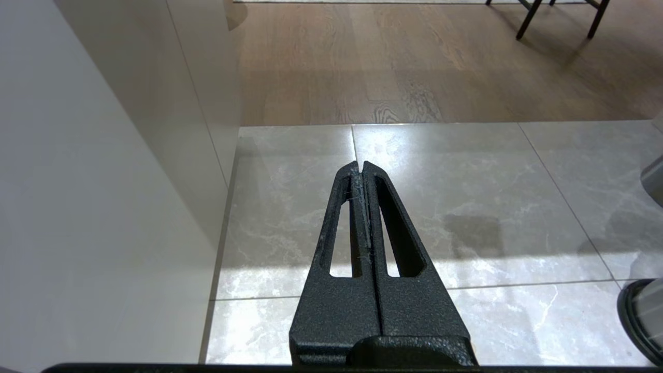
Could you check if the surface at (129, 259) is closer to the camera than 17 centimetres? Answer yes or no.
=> No.
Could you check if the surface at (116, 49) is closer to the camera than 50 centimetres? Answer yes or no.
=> Yes.
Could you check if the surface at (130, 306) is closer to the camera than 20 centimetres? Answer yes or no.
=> No.
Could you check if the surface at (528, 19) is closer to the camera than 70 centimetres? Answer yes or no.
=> No.
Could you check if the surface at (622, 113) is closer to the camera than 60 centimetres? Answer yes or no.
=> No.
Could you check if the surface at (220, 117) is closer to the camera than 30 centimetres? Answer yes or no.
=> No.
